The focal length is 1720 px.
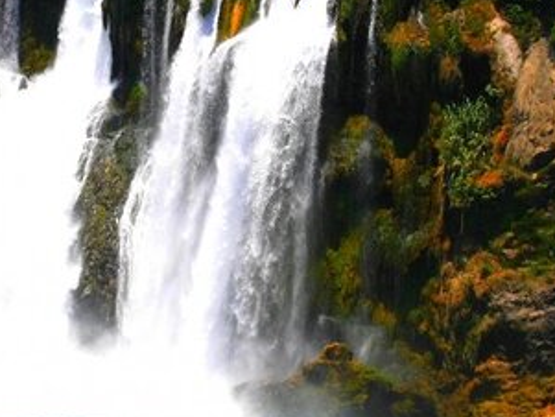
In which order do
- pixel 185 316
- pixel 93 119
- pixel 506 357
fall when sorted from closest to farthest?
pixel 506 357
pixel 185 316
pixel 93 119

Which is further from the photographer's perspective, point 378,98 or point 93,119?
point 93,119

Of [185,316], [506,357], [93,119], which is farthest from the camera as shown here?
[93,119]

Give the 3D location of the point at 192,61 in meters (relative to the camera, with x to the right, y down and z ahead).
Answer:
(-2.79, -4.82, 56.40)

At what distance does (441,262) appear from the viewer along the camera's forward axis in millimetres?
45703

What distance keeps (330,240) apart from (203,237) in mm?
4522

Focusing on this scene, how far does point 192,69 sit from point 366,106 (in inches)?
352

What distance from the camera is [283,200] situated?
4887 centimetres

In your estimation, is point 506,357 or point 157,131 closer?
point 506,357

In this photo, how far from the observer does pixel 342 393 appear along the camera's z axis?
43.2m

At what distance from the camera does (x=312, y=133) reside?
48907 mm

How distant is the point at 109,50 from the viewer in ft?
207

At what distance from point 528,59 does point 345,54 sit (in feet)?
18.1

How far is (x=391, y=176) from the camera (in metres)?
48.1

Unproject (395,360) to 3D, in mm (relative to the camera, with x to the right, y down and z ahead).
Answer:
(3103, 4012, 45547)

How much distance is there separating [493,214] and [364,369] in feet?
17.4

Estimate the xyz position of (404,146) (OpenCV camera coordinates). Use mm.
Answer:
(3553, -1730, 48421)

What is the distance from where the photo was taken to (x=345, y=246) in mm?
48015

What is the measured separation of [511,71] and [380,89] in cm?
387

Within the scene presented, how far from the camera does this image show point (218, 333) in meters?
49.2

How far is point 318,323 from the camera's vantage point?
156 ft

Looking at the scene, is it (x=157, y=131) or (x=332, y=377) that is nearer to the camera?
(x=332, y=377)

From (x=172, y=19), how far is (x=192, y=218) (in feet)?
29.7
